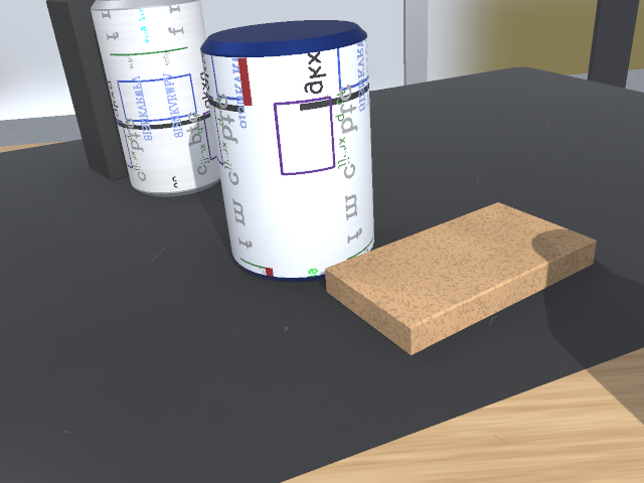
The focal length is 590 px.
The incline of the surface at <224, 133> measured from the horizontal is 90 deg.
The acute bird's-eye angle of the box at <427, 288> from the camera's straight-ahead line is 59 deg.
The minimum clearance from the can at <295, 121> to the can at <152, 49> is 7.8 cm.
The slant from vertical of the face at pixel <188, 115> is 0 deg.
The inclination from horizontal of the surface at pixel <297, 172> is 90 deg.
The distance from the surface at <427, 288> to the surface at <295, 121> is 8.7 cm.
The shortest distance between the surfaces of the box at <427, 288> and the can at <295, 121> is 0.7 cm.
